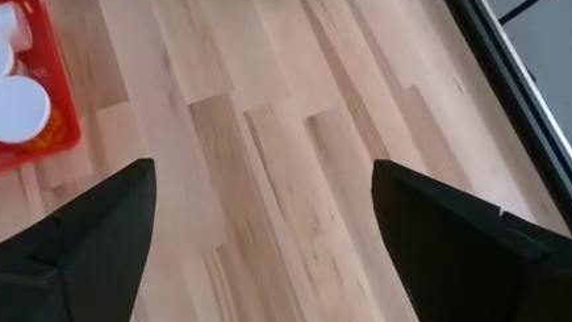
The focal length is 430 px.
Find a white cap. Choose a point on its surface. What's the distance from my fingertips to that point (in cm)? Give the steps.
Where the fingertips would meet: pixel (270, 175), depth ≈ 10.9 cm
White cap: pixel (13, 109), depth ≈ 28.3 cm
Ahead = object depth − fingertip depth = 28.3 − 10.9 = 17.4 cm
Right of the fingertips ≈ -15.3 cm
Down from the fingertips ≈ -1.4 cm
Distance = √(ahead² + right² + down²) = √(17.4² + (-15.3)² + (-1.4)²) = 23.2 cm
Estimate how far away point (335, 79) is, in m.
0.385
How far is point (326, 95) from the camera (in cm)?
38.0
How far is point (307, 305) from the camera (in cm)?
32.9
